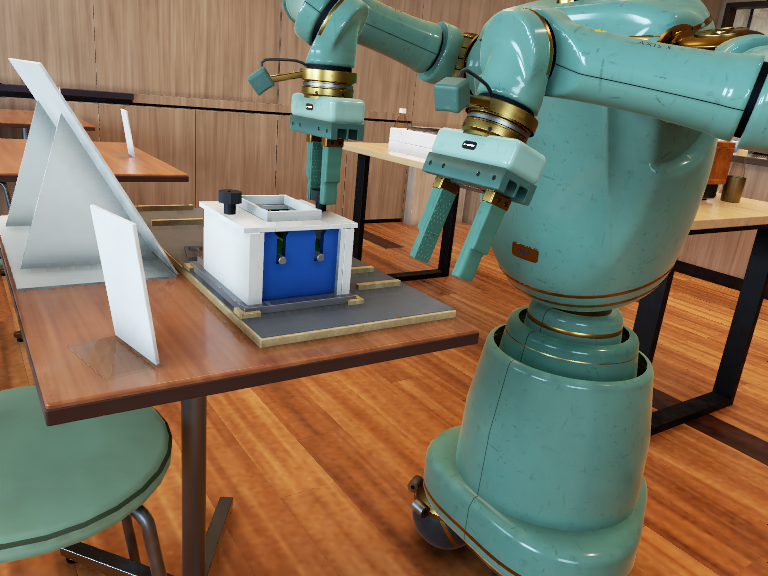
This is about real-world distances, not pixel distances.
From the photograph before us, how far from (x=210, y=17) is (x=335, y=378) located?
258.4 centimetres

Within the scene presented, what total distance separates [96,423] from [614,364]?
2.776 ft

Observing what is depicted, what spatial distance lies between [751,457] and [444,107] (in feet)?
6.21

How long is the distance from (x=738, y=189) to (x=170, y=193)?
120.90 inches

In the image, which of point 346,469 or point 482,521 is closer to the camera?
point 482,521

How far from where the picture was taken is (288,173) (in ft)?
13.89

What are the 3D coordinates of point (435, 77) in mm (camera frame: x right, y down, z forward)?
(92, -377, 1112)

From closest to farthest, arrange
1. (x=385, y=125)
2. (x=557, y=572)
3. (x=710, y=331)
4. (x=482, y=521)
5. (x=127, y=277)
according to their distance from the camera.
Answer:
(x=127, y=277) → (x=557, y=572) → (x=482, y=521) → (x=710, y=331) → (x=385, y=125)

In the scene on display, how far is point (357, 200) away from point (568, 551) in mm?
2267

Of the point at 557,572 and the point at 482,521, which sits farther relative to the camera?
the point at 482,521

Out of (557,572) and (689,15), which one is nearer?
(689,15)

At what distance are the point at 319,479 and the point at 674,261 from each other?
102.6cm

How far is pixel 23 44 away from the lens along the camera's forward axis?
321.2 cm

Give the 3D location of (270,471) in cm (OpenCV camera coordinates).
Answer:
(-29.7, 47.9, 162.1)

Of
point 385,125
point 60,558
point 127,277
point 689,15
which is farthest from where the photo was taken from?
point 385,125

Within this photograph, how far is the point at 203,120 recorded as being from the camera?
3.81 metres

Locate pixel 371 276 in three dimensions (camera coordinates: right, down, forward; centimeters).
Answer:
(-1.8, -1.7, 90.6)

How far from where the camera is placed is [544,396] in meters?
1.07

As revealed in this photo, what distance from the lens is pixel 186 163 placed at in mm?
3834

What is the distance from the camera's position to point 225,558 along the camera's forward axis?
51.74 inches

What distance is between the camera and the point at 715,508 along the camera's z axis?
64.88 inches

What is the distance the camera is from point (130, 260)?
1.836 ft

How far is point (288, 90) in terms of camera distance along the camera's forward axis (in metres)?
4.05
